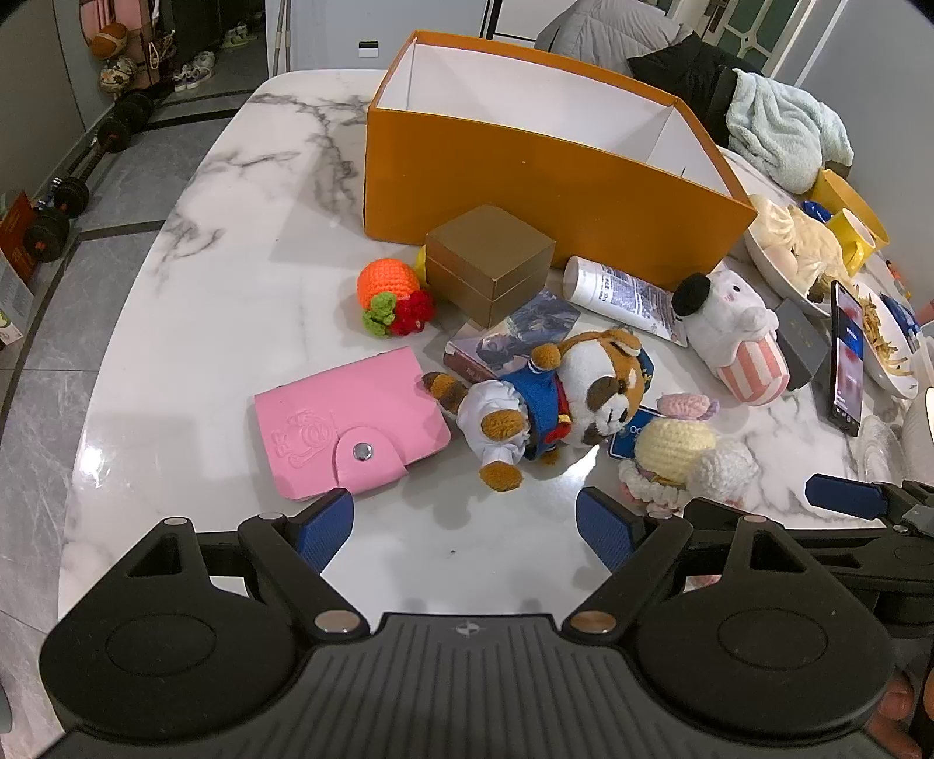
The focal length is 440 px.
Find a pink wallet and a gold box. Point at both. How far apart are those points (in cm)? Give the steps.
Pink wallet: at (351, 421), depth ≈ 23.6 cm
Gold box: at (491, 263), depth ≈ 24.8 cm
Difference in the image plane ≈ 12.0 cm
Depth difference = 24.8 − 23.6 = 1.2 cm
Total distance = √(difference in the image plane² + depth difference²) = √(12.0² + 1.2²) = 12.1 cm
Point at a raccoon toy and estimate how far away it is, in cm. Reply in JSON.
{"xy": [561, 403], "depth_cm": 22.8}
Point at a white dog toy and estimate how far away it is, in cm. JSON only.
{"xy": [736, 333], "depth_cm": 30.2}
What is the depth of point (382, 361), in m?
0.255
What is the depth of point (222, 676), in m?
0.042
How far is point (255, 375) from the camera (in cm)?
26.6
